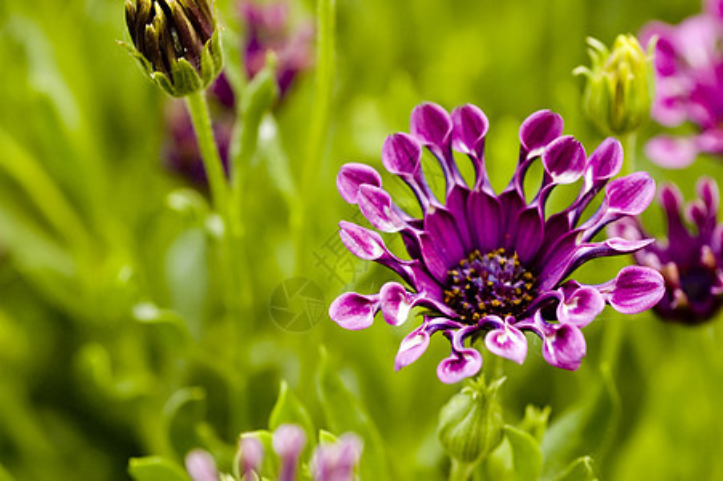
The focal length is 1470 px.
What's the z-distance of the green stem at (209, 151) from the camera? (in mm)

~248 mm.

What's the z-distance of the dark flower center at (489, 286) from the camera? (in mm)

~240 mm.

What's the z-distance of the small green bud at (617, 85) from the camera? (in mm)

~247 mm.

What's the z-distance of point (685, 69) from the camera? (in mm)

~317 mm.

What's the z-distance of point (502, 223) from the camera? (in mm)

~243 mm.

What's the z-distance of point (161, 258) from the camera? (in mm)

~322 mm.

